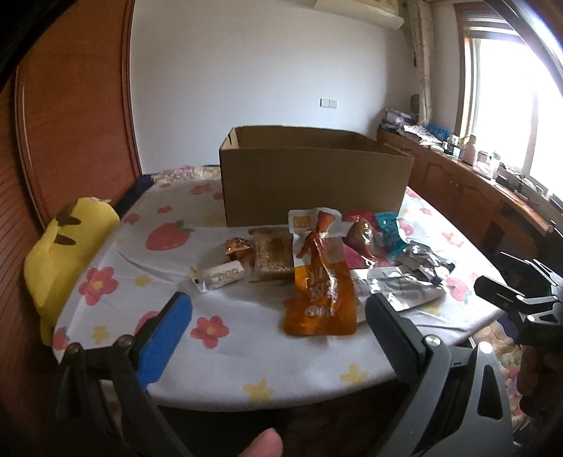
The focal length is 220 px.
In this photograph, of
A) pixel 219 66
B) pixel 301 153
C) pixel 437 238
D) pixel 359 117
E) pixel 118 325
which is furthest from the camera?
pixel 359 117

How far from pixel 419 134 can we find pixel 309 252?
185.1cm

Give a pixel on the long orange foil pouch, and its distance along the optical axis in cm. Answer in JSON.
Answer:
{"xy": [322, 292], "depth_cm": 20.3}

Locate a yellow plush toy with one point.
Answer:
[67,253]

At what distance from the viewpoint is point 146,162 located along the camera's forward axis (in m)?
1.844

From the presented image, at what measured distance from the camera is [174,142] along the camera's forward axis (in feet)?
5.884

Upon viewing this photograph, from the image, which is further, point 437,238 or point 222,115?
point 222,115

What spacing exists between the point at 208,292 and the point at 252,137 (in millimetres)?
377

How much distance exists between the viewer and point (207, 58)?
137.2cm

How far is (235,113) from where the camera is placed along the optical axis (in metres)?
1.748

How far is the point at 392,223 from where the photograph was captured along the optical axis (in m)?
0.287

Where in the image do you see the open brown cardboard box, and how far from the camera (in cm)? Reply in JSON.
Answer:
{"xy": [313, 183], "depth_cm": 30.5}

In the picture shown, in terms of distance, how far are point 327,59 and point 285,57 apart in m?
0.403

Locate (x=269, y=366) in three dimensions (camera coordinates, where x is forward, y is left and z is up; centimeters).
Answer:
(16.0, 0.9, -11.3)

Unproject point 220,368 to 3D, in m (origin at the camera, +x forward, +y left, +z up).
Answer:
(0.154, 0.051, -0.115)

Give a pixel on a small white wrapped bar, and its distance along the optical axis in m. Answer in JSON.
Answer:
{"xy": [222, 276], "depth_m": 0.231}

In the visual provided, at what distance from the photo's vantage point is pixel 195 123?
1.729 metres

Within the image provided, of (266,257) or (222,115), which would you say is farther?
(222,115)

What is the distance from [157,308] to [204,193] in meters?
0.291

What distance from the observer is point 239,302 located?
0.711 feet

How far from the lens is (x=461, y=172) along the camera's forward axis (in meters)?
1.039
